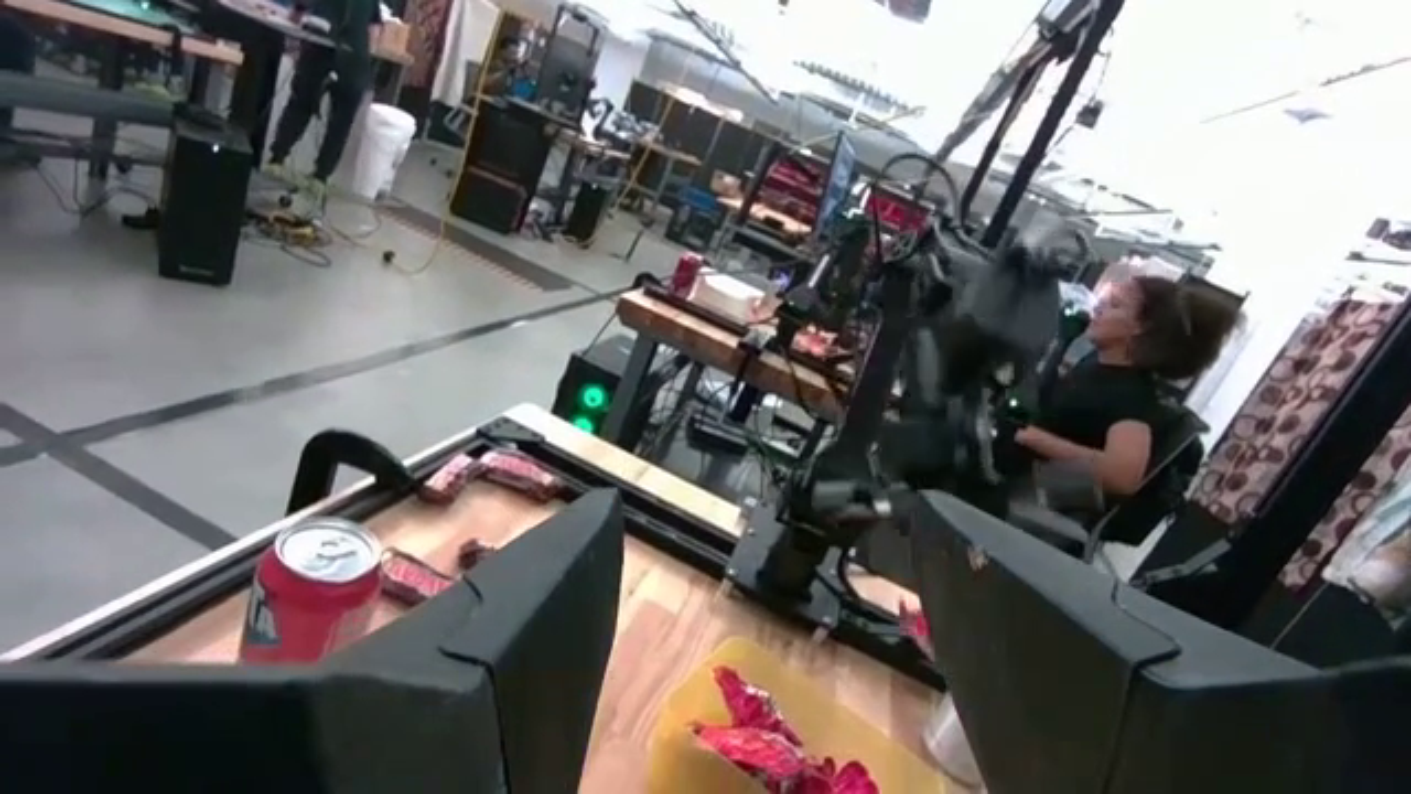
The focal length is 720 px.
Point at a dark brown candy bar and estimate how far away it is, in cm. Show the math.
Location: (508, 466)
Opposite edges: (480, 456), (559, 490)
Apparent size = sqrt((559 - 480)^2 + (490 - 456)^2) = 86 px
True size ≈ 9.1 cm
Depth = focal length * true size / apparent size = 720 * 9.1 / 86 = 76.2 cm
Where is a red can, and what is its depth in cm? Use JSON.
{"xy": [316, 587], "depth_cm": 37.9}
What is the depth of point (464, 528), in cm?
67.3
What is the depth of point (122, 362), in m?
2.240
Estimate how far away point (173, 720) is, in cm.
3.5
